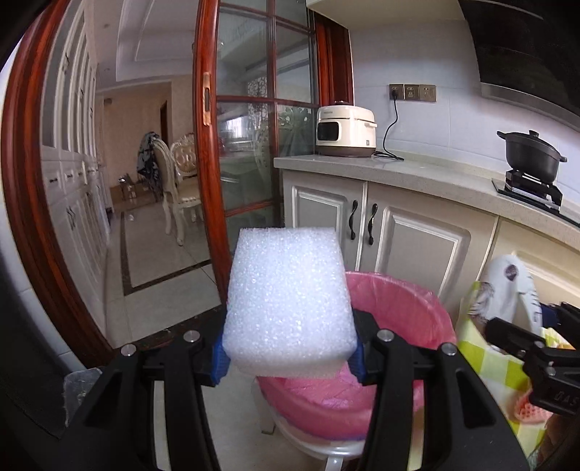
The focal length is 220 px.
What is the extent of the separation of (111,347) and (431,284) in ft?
4.430

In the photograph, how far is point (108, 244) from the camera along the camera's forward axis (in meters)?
2.006

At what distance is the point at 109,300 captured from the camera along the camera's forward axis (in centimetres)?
116.6

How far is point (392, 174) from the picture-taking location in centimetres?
50.2

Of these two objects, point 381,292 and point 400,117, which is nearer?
point 381,292

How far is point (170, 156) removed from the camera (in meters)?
1.652

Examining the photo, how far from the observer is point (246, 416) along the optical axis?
2.056ft

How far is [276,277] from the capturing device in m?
0.099

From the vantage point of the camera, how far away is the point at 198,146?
2.416 feet

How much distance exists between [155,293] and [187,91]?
13.239ft

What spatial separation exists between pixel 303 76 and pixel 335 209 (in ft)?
2.629

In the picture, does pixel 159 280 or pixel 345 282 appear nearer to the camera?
pixel 345 282

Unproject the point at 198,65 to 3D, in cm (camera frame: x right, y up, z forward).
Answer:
(-34.1, 64.5, 59.7)

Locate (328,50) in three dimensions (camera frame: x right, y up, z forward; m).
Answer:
(0.224, 1.077, 0.935)

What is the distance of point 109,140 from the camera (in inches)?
120.96

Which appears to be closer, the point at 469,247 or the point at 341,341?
the point at 341,341

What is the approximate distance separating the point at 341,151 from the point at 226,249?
62.8 cm

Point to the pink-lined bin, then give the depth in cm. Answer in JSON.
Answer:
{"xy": [398, 319], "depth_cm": 28.9}

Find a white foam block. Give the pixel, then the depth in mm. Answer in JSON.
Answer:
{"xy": [288, 308], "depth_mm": 89}
